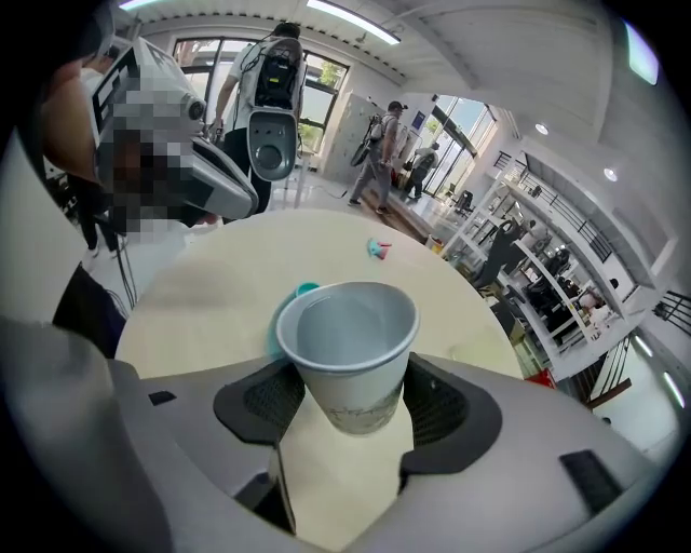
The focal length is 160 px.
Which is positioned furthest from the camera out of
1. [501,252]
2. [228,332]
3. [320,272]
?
[501,252]

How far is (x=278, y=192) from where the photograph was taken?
232.8cm

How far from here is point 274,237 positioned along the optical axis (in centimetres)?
36.4

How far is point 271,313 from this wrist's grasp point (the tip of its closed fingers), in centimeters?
18.3

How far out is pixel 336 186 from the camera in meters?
3.240

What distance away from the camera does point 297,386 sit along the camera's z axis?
0.081m

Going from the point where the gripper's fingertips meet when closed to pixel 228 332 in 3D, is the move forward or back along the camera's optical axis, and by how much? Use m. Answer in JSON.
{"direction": "forward", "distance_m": 0.088}

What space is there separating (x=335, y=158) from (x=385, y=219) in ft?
5.943

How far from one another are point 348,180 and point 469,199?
18.933 feet

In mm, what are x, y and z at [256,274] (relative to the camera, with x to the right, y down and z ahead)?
(-178, -1, 277)

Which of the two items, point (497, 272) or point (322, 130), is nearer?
point (497, 272)

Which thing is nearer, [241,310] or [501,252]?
[241,310]

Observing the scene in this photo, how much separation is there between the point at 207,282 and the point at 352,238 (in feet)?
1.244

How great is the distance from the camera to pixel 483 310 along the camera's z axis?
508mm

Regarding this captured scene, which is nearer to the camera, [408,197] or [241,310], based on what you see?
[241,310]

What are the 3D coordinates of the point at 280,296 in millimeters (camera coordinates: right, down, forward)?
(-125, 37, 268)

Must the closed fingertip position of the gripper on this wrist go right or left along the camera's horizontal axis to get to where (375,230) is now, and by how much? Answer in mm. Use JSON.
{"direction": "right", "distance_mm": 89}

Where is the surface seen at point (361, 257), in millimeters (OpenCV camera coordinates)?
(23, -47, 432)

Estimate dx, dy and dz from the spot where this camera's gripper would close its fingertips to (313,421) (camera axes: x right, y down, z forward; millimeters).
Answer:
(-42, 131, 55)

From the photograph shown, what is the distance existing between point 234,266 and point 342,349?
284mm

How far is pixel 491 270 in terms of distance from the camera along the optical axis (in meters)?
1.116

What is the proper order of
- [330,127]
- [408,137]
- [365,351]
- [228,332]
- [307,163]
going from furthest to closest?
[408,137]
[330,127]
[307,163]
[228,332]
[365,351]

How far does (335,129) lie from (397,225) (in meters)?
2.333

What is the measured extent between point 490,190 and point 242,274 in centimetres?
215.8

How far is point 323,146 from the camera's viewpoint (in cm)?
309.3

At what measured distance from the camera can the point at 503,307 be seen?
0.986 m

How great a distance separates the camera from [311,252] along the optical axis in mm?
376
